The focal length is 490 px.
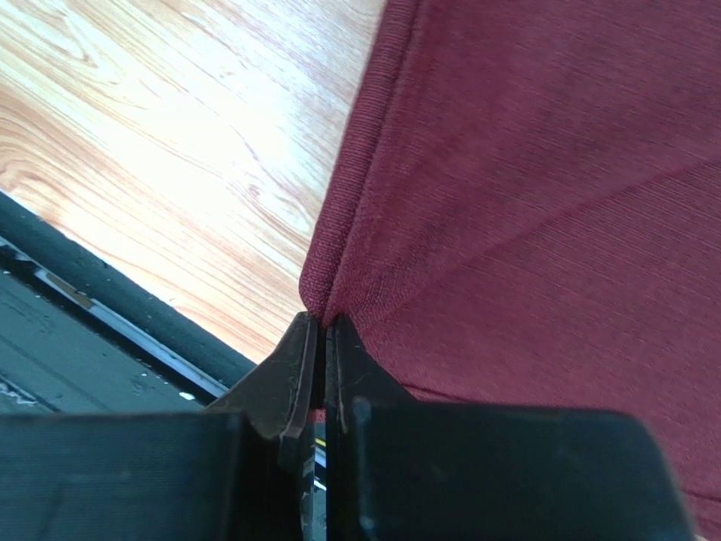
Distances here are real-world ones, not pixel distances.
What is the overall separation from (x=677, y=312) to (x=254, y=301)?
17.1 centimetres

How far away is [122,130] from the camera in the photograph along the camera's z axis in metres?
0.197

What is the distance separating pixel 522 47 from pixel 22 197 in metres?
0.224

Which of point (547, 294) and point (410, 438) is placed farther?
point (547, 294)

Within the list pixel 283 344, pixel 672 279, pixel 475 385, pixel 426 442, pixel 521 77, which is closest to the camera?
pixel 426 442

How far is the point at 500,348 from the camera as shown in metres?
0.208

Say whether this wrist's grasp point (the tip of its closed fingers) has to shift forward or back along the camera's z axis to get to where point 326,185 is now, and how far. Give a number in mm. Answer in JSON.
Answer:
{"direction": "forward", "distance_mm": 46}

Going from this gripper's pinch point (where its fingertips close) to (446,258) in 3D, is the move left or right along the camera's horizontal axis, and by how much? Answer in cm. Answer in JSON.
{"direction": "right", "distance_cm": 4.6}

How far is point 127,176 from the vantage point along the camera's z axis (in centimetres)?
20.5

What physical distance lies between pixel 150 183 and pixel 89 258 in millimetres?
60

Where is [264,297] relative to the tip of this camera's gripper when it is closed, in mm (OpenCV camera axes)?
(-30, -4, 69)

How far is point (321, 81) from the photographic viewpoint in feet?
0.591

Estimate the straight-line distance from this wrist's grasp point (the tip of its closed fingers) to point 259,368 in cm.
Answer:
5.1

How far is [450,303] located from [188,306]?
0.121 metres

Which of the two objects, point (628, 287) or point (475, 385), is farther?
point (475, 385)

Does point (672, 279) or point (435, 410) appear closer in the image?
point (435, 410)

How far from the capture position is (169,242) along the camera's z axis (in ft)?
0.702

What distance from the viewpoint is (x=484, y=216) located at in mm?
186

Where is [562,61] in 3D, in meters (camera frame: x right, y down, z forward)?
(0.066, -0.069, 0.165)

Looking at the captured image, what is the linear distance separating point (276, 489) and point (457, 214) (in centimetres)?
14.7

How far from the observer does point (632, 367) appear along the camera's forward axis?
20.4cm

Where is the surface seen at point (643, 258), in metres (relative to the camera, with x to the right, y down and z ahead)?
(0.105, -0.005, 0.188)

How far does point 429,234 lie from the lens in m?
0.188

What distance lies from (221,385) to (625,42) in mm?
221

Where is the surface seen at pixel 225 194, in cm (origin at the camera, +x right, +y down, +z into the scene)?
(-5.8, -3.2, 20.2)

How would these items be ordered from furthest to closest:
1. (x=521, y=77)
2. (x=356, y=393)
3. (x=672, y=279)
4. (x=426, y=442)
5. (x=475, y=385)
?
1. (x=475, y=385)
2. (x=672, y=279)
3. (x=521, y=77)
4. (x=356, y=393)
5. (x=426, y=442)

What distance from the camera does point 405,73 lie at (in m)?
0.167
